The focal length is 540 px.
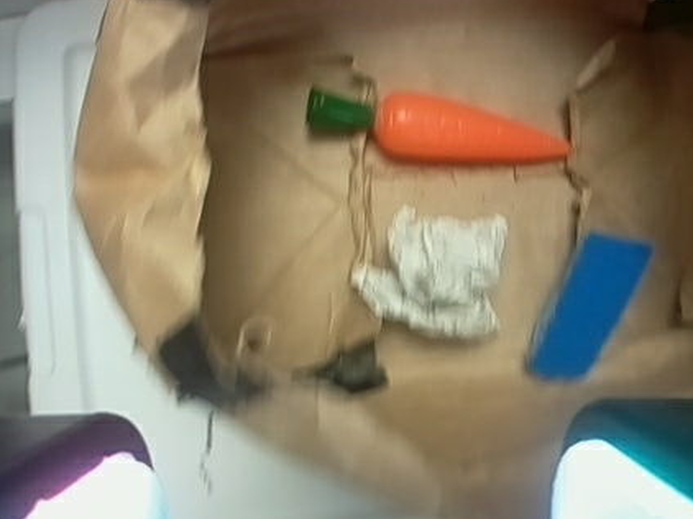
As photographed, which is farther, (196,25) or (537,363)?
(537,363)

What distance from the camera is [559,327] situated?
242 millimetres

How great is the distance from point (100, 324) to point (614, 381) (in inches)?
9.50

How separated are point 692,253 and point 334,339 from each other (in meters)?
0.175

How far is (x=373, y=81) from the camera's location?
25.8 centimetres

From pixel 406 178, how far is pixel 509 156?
50mm

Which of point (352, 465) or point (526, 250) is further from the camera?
point (526, 250)

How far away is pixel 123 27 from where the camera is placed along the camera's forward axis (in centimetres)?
15.2

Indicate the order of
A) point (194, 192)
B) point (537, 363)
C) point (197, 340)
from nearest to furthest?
point (197, 340) < point (194, 192) < point (537, 363)

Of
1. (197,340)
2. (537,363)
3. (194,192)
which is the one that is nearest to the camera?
(197,340)

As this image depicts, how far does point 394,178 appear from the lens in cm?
26.5

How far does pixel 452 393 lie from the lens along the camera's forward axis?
0.833ft

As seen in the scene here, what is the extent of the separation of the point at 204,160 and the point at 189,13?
0.138 feet

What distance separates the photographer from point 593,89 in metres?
0.258

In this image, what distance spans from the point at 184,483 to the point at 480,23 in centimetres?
26.8

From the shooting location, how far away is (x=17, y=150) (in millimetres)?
264

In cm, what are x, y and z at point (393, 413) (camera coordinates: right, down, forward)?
(2.1, 6.9, 24.2)

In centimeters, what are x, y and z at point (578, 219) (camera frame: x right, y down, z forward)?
(11.4, -2.0, 26.4)

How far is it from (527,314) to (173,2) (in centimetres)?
20.3

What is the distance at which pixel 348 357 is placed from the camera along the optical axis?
0.250 metres

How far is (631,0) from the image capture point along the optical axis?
257 mm

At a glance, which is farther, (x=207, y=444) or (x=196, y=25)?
(x=207, y=444)

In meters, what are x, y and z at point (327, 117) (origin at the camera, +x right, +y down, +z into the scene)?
(-0.009, -0.065, 0.250)
